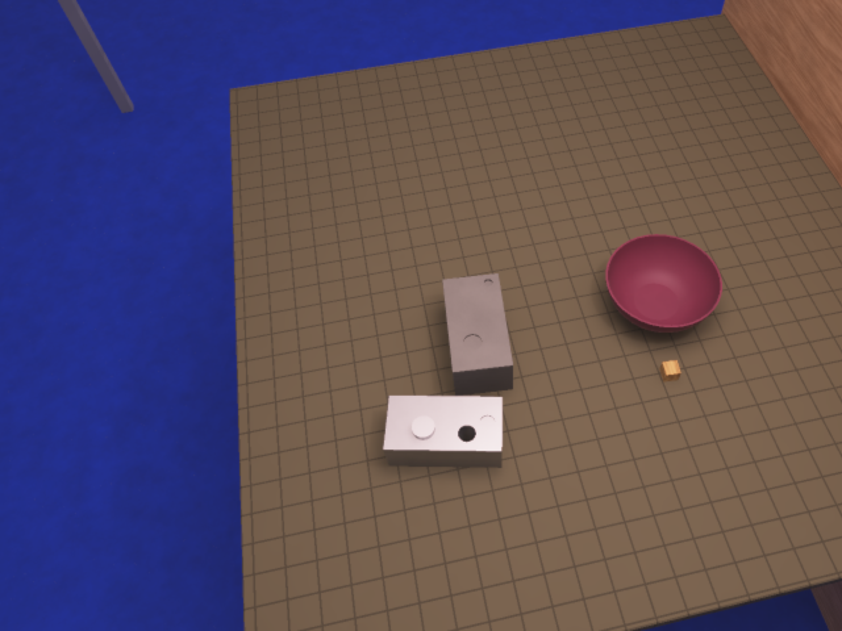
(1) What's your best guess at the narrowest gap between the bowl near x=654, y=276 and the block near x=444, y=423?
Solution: 8.8 inches
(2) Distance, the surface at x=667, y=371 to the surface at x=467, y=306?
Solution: 11.9 inches
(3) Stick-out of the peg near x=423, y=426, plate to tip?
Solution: 0.4 inches
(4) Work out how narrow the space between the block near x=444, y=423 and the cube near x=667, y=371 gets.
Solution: 9.5 inches
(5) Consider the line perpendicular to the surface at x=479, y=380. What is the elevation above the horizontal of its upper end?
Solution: 0°
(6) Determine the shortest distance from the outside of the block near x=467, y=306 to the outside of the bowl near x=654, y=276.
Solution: 6.2 inches
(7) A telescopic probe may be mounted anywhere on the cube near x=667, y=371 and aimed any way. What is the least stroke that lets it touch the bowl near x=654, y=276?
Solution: 1.6 inches
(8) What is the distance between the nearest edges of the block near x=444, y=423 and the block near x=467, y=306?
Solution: 1.1 inches
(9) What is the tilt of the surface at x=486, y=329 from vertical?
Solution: 89°
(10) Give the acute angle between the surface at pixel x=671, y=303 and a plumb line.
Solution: 89°
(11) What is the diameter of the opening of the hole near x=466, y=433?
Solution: 0.9 inches
